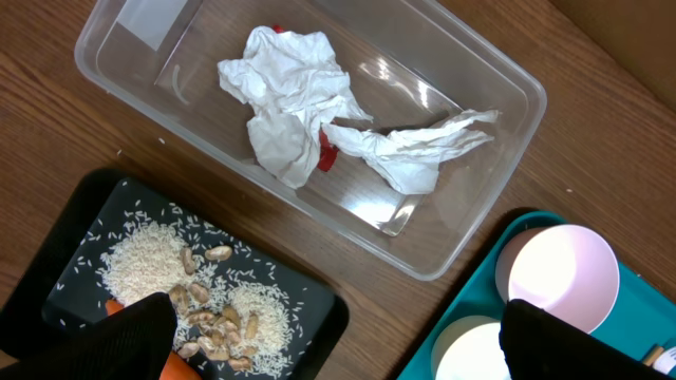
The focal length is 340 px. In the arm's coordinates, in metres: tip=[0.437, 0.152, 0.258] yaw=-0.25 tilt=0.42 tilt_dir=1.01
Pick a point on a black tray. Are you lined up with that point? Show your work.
Black tray: pixel (67, 291)
Going straight down, the gripper lands at: (303, 209)
Offset right in the image: about -0.228 m
Offset up in the image: about -0.080 m
Image right, in the arm's axes = (cos(yaw), sin(yaw)) = (cos(-0.25), sin(-0.25)) = (0.969, -0.247)
Image up, in the arm's axes = (-sin(yaw), cos(yaw)) = (0.247, 0.969)
Move = offset right * image right + offset up * image up = -0.228 * (0.969, -0.247) + (-0.080) * (0.247, 0.969) = (-0.241, -0.021) m
New position = tip + move = (0.437, 0.152) + (-0.241, -0.021) = (0.196, 0.131) m
Distance to move = sqrt((-0.241)^2 + (-0.021)^2) = 0.242 m
Lined up (within 0.02 m)? 0.242 >= 0.02, so no
